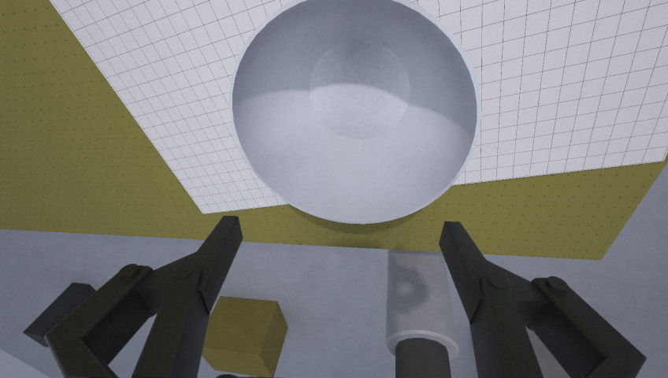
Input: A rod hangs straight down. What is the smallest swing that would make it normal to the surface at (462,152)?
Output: 86 degrees.
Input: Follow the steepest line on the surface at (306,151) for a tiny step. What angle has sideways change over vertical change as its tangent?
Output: 32 degrees.
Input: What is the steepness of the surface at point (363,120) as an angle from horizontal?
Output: 0 degrees.
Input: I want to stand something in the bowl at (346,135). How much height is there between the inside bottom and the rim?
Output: 0.06 metres.
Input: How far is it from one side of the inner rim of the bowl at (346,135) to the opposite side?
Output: 0.12 metres.
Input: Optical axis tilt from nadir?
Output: 39 degrees.
